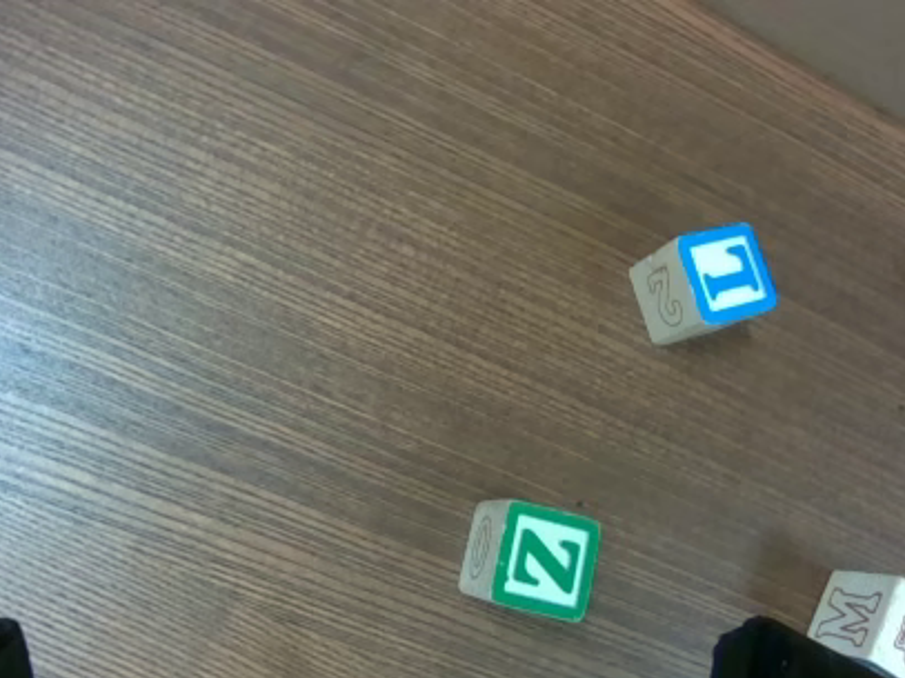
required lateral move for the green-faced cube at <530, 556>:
right
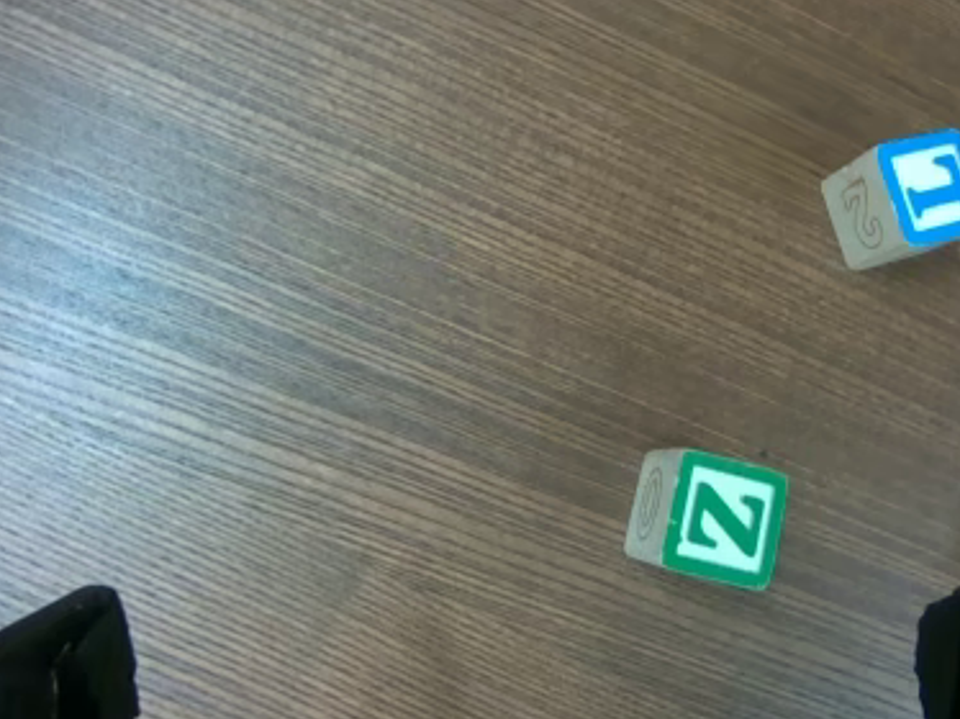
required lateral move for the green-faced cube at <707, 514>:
right
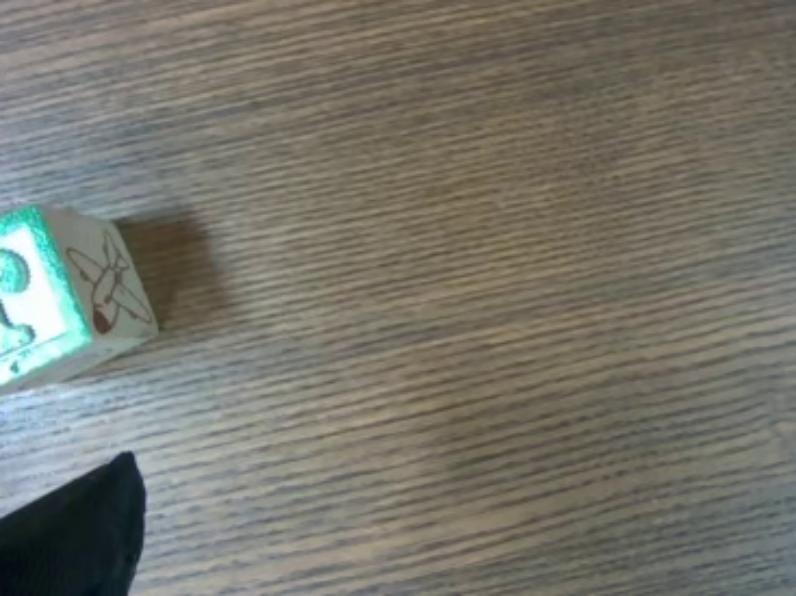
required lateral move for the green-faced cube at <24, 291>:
left
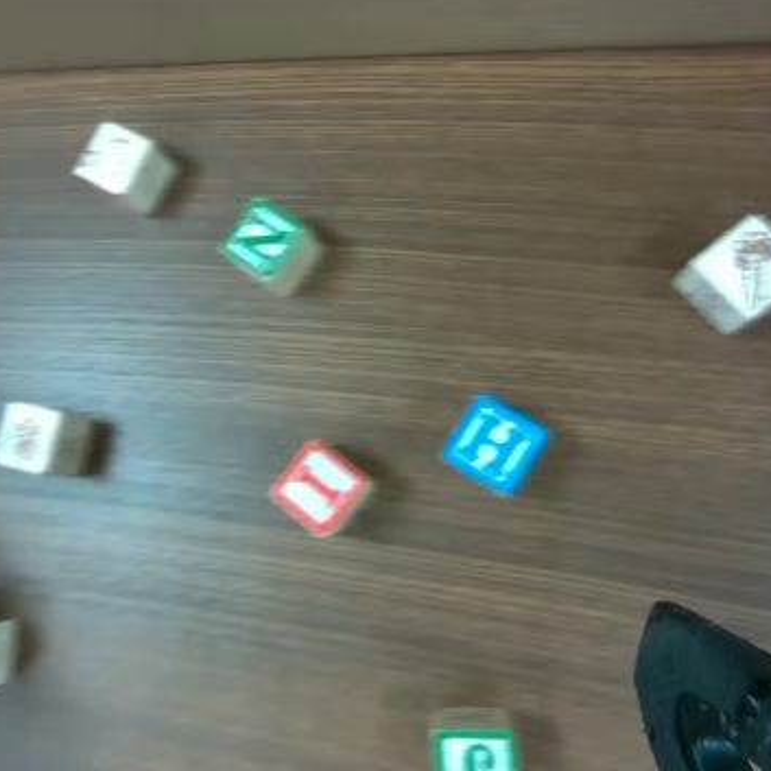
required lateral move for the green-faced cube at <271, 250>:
left
